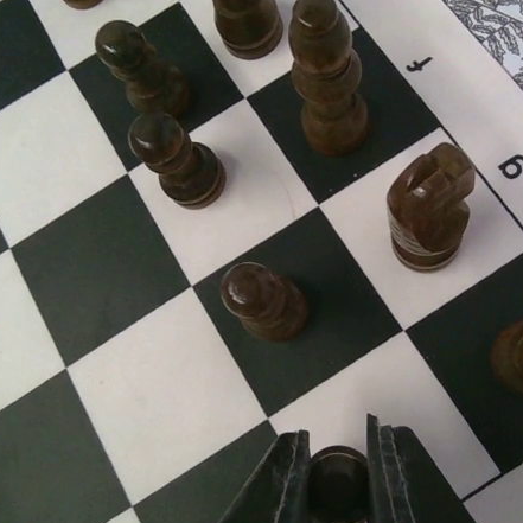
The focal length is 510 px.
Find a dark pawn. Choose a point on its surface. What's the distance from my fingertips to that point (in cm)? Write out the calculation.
Where the fingertips would meet: at (346, 459), depth ≈ 9.5 cm
Dark pawn: at (185, 164), depth ≈ 11.5 cm
Ahead = object depth − fingertip depth = 11.5 − 9.5 = 2.0 cm
Right of the fingertips ≈ -3.6 cm
Down from the fingertips ≈ -6.0 cm
Distance = √(ahead² + right² + down²) = √(2.0² + (-3.6)² + (-6.0)²) = 7.3 cm
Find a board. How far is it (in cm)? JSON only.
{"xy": [63, 404], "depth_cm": 12.3}
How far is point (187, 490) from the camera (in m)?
0.115
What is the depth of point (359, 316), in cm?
12.0
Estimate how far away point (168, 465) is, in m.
0.117
